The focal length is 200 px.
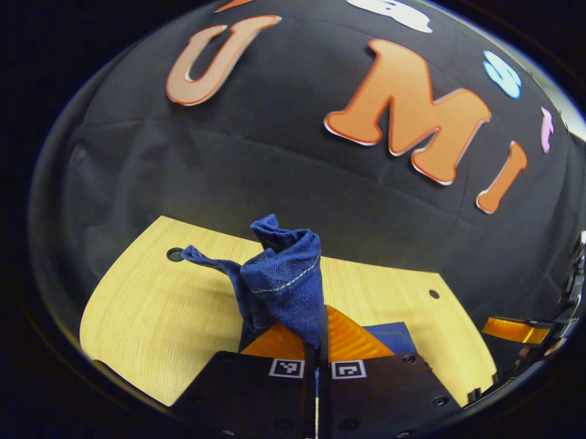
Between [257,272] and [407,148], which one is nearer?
[257,272]

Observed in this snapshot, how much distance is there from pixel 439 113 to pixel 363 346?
48.4 cm

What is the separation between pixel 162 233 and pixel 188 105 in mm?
430

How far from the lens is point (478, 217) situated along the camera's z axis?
1.371ft

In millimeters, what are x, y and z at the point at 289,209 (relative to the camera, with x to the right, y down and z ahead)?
(-11, -30, 505)

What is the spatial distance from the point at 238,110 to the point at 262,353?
1.443 ft

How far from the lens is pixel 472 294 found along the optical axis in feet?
2.017

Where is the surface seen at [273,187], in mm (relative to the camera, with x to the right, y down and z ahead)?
(-48, -88, 468)

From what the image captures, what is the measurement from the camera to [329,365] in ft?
0.198

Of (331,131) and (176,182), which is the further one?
(176,182)

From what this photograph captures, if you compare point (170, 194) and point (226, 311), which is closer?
point (226, 311)

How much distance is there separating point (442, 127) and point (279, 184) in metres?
0.420

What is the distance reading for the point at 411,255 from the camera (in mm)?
582

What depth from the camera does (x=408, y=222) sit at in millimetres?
492

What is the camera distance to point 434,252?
0.555 metres

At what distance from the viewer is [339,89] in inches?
11.21

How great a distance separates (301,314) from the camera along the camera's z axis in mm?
92
